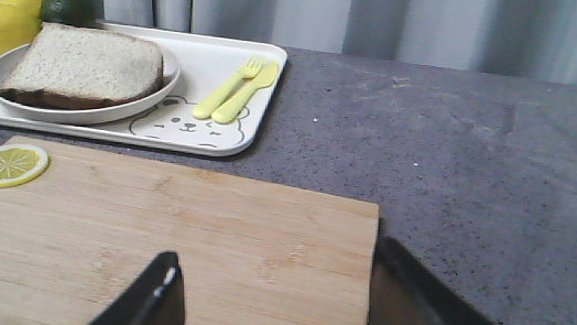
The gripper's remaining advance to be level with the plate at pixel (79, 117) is 38.1 centimeters.
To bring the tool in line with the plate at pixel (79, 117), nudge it left.
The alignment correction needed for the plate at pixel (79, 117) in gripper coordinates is 18.4 centimeters left and 8.9 centimeters down.
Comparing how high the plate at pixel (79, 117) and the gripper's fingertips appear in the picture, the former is higher.
